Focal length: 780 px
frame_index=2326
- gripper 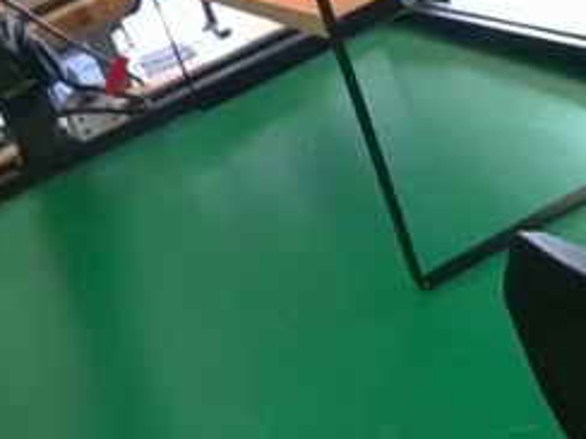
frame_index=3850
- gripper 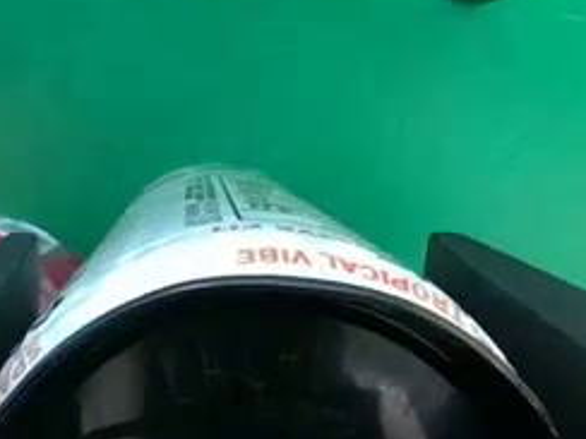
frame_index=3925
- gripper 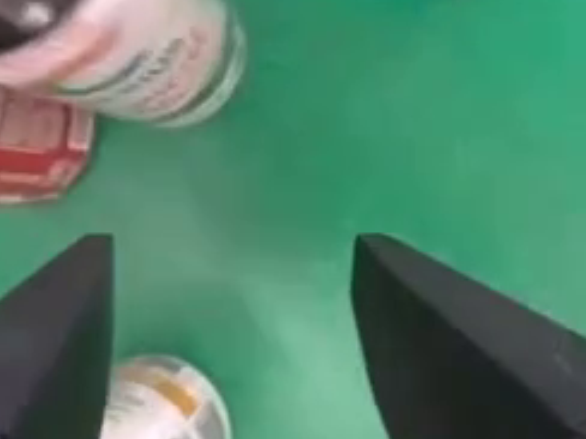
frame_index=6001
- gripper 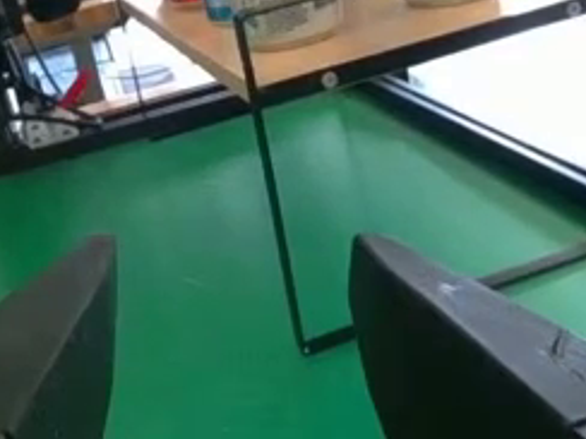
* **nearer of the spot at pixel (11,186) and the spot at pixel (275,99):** The spot at pixel (275,99).
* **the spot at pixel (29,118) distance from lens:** 76.8 cm.
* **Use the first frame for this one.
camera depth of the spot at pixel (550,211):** 43.5 cm.
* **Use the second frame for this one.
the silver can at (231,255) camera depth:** 7.6 cm.
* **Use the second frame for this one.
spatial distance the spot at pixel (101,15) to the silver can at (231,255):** 20.2 cm.
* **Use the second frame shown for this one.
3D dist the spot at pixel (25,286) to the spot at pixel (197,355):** 3.2 cm.
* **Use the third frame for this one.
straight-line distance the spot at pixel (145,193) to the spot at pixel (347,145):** 8.5 cm.
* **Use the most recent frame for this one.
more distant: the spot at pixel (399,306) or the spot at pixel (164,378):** The spot at pixel (164,378).
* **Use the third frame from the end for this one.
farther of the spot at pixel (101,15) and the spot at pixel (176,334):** The spot at pixel (101,15).
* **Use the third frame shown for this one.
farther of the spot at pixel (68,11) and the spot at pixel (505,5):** The spot at pixel (505,5).
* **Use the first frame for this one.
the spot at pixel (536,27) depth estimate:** 61.5 cm.
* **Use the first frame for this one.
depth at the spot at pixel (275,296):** 44.9 cm.
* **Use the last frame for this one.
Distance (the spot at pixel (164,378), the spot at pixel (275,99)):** 17.4 cm.
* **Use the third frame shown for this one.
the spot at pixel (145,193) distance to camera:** 32.0 cm.
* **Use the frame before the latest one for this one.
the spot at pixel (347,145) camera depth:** 30.8 cm.
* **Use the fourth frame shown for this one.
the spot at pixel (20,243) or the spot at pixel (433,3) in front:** The spot at pixel (433,3).
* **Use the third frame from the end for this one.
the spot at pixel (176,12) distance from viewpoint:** 25.5 cm.
